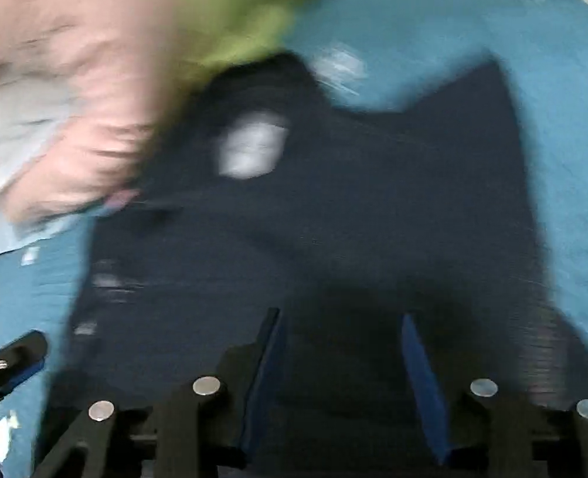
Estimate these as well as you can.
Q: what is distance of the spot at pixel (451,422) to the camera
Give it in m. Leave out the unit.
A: 0.065
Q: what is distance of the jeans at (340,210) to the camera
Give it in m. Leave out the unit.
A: 0.217
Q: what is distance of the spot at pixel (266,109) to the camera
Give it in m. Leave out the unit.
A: 0.300
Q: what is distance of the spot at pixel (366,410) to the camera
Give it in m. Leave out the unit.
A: 0.155
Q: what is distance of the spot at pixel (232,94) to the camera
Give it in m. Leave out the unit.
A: 0.335
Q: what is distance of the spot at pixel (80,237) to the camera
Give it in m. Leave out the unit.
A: 0.431
